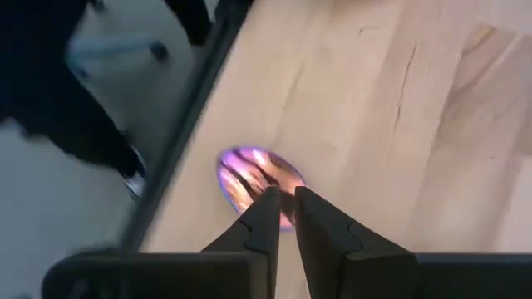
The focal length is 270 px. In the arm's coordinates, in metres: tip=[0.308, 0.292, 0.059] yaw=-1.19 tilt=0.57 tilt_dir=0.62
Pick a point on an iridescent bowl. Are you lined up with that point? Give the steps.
Iridescent bowl: pixel (258, 176)
Going straight down, the gripper lands at: (295, 199)
Error right in the picture ~ -0.022 m
Error up in the picture ~ 0.013 m
Picture right, in the arm's axes = (cos(yaw), sin(yaw)) = (cos(-1.19), sin(-1.19)) = (0.372, -0.928)
Picture up, in the arm's axes = (-sin(yaw), cos(yaw)) = (0.928, 0.372)
Move = error right * picture right + error up * picture up = -0.022 * (0.372, -0.928) + 0.013 * (0.928, 0.372) = (0.004, 0.025) m
New position = tip + move = (0.308, 0.292) + (0.004, 0.025) = (0.312, 0.317) m
Length of the move = sqrt(0.004**2 + 0.025**2) = 0.025 m
Lined up (within 0.02 m)? 0.025 >= 0.02, so no
